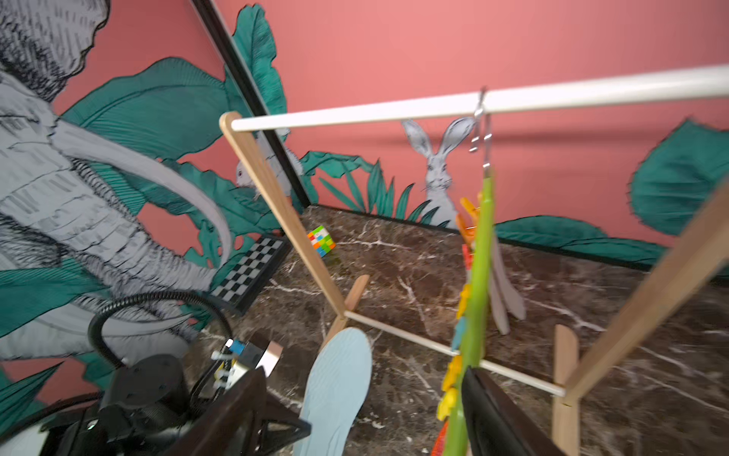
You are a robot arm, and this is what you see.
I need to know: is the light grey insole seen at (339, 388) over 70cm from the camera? Nope.
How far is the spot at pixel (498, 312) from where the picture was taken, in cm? Approximately 42cm.
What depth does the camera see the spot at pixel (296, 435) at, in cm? Approximately 35cm.
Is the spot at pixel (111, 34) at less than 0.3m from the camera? Nope.
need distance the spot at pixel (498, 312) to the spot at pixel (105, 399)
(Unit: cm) Approximately 52cm.
